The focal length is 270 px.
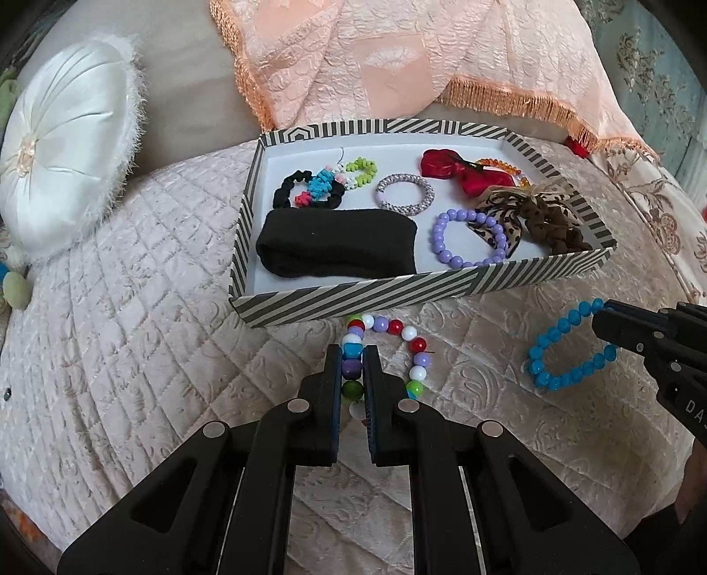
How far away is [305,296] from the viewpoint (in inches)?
5.73

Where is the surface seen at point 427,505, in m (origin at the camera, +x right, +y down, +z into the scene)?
(0.016, 0.045, 0.042)

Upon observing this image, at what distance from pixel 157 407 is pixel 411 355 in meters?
0.171

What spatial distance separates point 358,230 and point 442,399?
118 millimetres

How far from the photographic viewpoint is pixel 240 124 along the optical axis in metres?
0.357

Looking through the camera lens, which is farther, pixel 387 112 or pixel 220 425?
pixel 387 112

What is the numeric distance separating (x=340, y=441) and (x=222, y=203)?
0.248m

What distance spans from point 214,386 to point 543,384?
20.7cm

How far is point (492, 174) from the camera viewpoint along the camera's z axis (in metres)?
0.229

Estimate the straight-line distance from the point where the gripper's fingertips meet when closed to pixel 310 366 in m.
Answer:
0.035

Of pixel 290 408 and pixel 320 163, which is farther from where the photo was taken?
pixel 320 163

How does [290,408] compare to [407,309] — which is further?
[407,309]

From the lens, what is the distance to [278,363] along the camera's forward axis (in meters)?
0.156

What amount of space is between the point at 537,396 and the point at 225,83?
51.9cm

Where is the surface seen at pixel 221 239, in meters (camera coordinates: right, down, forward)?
(-0.115, -0.046, 0.223)

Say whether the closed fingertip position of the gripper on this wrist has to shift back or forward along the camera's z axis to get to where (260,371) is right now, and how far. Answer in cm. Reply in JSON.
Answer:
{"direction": "forward", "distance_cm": 2.3}

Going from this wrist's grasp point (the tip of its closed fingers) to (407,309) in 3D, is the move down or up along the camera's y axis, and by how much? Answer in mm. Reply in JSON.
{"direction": "up", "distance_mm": 22}

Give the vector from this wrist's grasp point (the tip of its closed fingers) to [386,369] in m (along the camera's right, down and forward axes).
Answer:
(0.021, 0.011, 0.022)

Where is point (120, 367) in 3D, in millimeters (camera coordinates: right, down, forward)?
(-180, 61, 151)

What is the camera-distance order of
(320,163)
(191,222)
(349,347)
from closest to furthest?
1. (349,347)
2. (191,222)
3. (320,163)

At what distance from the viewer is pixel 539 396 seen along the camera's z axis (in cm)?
13.3

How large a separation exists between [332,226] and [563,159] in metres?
0.450

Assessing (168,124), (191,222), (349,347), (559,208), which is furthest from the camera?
(168,124)

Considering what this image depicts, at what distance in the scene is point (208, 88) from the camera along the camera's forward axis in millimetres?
297

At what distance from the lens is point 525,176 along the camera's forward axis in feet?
0.851

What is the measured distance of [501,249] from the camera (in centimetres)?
18.8

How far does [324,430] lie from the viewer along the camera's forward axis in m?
0.071
